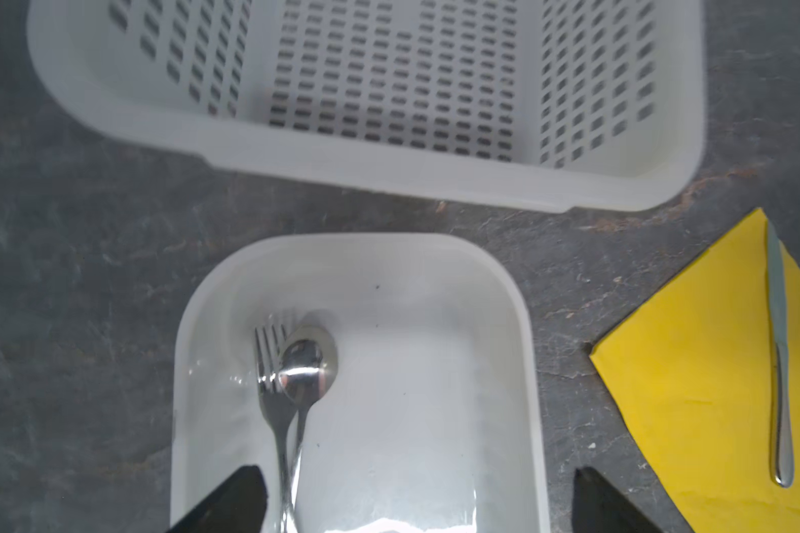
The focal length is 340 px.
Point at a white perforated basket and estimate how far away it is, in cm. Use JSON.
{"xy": [396, 168], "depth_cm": 13.0}
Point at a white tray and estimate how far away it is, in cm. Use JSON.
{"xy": [528, 369], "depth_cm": 16.6}
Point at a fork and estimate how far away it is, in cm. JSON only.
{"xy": [272, 379], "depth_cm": 20.8}
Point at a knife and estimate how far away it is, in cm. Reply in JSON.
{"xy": [779, 369], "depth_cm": 25.9}
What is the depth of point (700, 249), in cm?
26.7
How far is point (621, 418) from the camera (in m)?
0.240
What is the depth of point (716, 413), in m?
0.250
